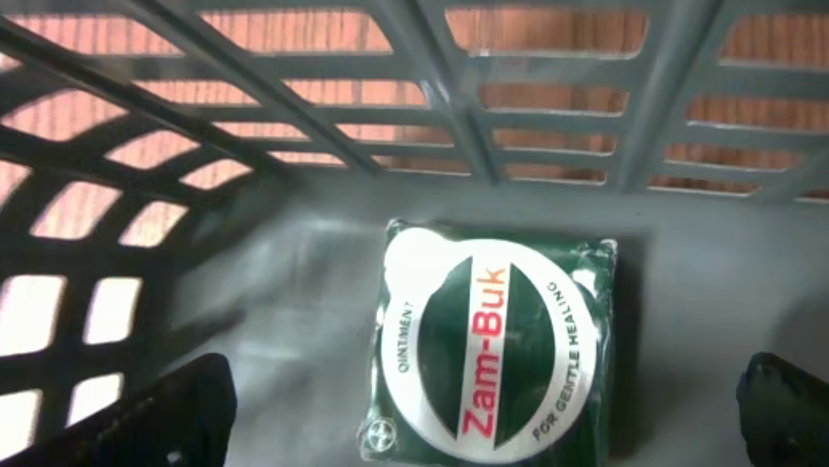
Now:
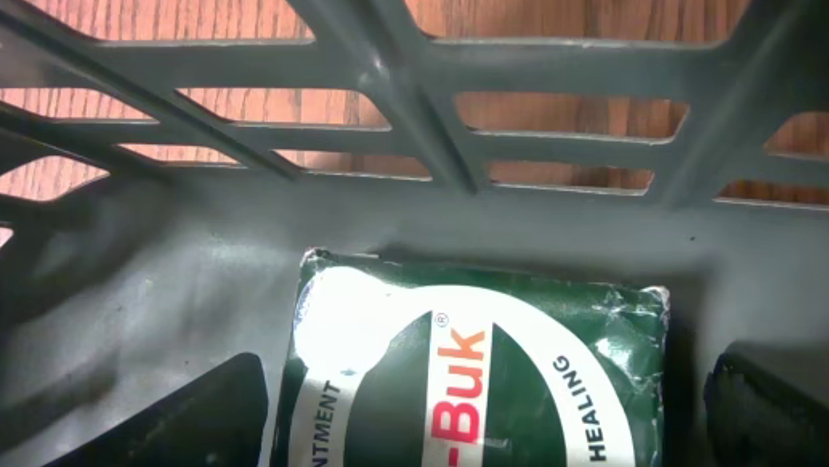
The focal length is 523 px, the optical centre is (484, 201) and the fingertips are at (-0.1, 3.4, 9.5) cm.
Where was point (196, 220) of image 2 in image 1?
[302, 204]
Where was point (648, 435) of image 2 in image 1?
[603, 327]
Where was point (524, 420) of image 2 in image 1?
[529, 321]
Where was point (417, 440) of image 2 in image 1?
[463, 335]
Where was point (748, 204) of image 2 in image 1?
[669, 190]
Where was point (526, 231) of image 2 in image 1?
[531, 209]
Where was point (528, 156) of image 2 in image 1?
[531, 161]
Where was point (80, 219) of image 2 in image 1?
[225, 202]
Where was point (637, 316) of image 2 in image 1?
[597, 257]
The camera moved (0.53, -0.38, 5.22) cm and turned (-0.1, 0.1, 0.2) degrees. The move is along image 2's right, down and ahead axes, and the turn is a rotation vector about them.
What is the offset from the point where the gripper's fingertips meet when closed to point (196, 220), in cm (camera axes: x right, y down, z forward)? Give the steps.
Match in image 1: (302, 204)
Lens distortion: small
Without the rotation = (302, 204) rotated by (0.1, -0.1, -0.2) degrees = (301, 204)
Parallax in x = 301 - 196 = 105 px
Pixels from centre = 301 - 484 = -183 px
Depth = (focal length * move right - pixels from centre * move ahead) / parallax = (523 * 0.53 - (-183) * 5.22) / 105 = (277.19 - (-955.26)) / 105 = 1232.45 / 105 = 11.7 cm
Right of the camera = (x - centre x) * depth / focal length = (196 - 484) * 11.7 / 523 = -6.4 cm
Down from the camera = (y - centre y) * depth / focal length = (220 - 201) * 11.7 / 523 = 0.4 cm
From the fingertips = (right, down, depth) - fingertips = (-6.4, 0.4, 11.7) - (-0.1, 3.4, 9.5) = (-6.3, -3.0, 2.2) cm
Between the fingers? no
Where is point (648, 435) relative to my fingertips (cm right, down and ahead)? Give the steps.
Match in image 1: (603, 327)
Lens distortion: small
Without the rotation = (603, 327) rotated by (0.1, -0.1, -0.2) degrees = (602, 326)
Parallax in y = 326 - 435 = -109 px
Pixels from centre = 326 - 201 = 125 px
Depth = (focal length * move down - pixels from centre * move ahead) / parallax = (523 * (-0.38) - 125 * 5.22) / (-109) = (-198.74 - 652.5) / (-109) = -851.24 / (-109) = 7.8 cm
Right of the camera = (x - centre x) * depth / focal length = (648 - 484) * 7.8 / 523 = 2.4 cm
Down from the camera = (y - centre y) * depth / focal length = (435 - 201) * 7.8 / 523 = 3.5 cm
From the fingertips = (right, down, depth) - fingertips = (2.4, 3.5, 7.8) - (-0.1, 3.4, 9.5) = (2.5, 0.1, -1.7) cm
Between the fingers? maybe
